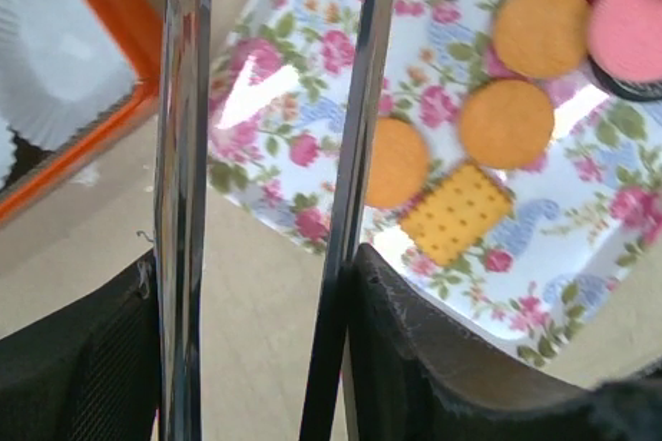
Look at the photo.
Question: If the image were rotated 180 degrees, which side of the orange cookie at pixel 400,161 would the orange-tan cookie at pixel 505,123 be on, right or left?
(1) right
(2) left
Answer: 2

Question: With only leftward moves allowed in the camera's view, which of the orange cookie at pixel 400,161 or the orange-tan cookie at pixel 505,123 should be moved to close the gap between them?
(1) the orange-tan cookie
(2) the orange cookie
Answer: 1

